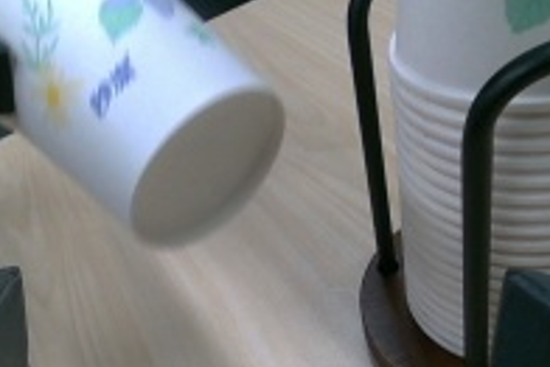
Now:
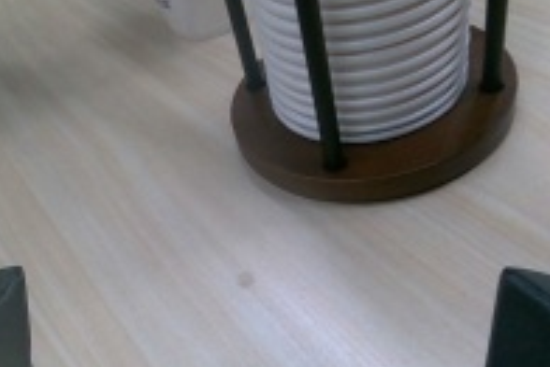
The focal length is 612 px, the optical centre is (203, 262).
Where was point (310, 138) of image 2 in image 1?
[450, 351]
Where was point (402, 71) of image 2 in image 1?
out of view
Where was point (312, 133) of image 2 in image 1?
[455, 347]
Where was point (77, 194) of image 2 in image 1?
[190, 354]
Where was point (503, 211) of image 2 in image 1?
out of view
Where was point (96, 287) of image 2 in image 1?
out of view
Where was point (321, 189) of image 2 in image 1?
out of view
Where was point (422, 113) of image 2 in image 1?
out of view
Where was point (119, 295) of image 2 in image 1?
out of view
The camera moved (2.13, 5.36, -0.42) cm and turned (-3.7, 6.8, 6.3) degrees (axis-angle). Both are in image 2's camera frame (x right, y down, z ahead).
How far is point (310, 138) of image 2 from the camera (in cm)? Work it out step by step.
Same point in image 1: (450, 351)
Lens distortion: small
Corrected for the turn = (450, 351) rotated by (3.7, -6.8, -6.3) degrees = (374, 286)
Disparity in y = 286 - 138 = 148 px
Pixels from centre = 286 - 262 = 24 px
Depth = (focal length * move down - pixels from centre * move ahead) / disparity = (612 * 5.36 - 24 * (-0.42)) / 148 = (3280.32 - (-10.08)) / 148 = 3290.4 / 148 = 22.2 cm
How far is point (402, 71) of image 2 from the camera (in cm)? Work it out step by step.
Same point in image 1: out of view, so can't triangulate
Estimated depth ~ 19.3 cm
